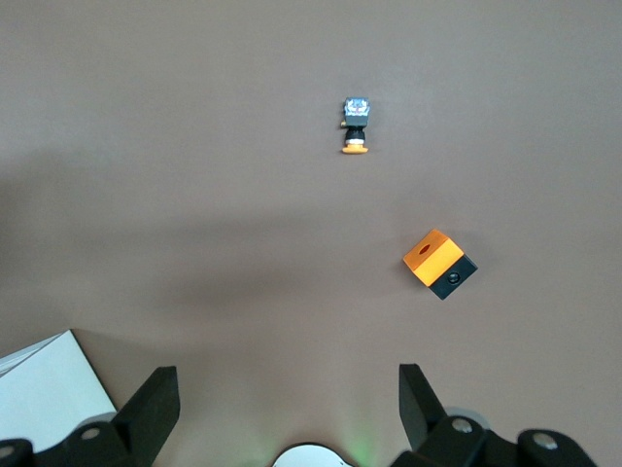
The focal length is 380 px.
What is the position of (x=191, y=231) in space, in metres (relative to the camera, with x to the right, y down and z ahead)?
(-0.198, -0.006, 0.614)

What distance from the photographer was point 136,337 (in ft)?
2.144

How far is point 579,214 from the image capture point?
1.962 feet

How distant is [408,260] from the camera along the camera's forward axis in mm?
594

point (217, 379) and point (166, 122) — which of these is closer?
point (166, 122)

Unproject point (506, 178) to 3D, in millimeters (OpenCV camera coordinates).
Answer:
(304, -89, 588)

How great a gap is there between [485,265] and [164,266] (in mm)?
532

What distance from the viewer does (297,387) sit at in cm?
67.1

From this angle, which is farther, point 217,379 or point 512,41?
point 217,379

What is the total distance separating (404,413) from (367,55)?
53.2 centimetres

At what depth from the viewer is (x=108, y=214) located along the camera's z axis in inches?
23.98

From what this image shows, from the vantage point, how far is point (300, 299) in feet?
2.085

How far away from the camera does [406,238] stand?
611 millimetres

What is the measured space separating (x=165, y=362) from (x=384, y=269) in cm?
41.8

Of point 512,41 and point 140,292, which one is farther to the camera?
point 140,292

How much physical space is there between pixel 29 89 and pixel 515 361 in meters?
0.909

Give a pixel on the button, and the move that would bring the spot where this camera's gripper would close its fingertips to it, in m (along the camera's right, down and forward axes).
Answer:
(355,125), offset (0.072, -0.219, 0.387)

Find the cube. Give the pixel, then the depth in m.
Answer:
(439, 263), 0.541 m

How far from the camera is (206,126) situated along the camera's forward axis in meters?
0.579
